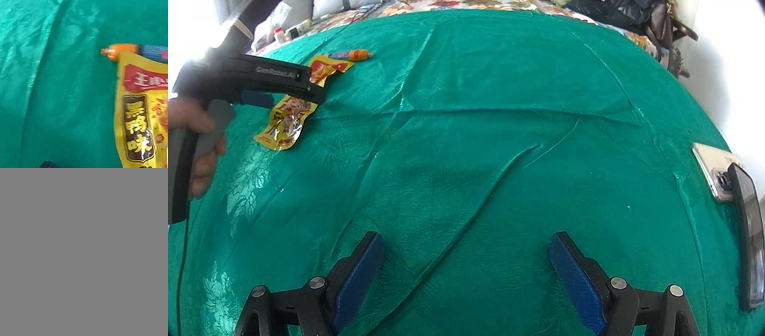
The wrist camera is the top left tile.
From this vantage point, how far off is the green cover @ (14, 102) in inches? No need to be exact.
6 inches
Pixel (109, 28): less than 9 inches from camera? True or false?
true
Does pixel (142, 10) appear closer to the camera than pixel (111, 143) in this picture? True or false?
false
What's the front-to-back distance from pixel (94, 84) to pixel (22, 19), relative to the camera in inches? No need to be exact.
4 inches
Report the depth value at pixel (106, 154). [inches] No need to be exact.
4 inches
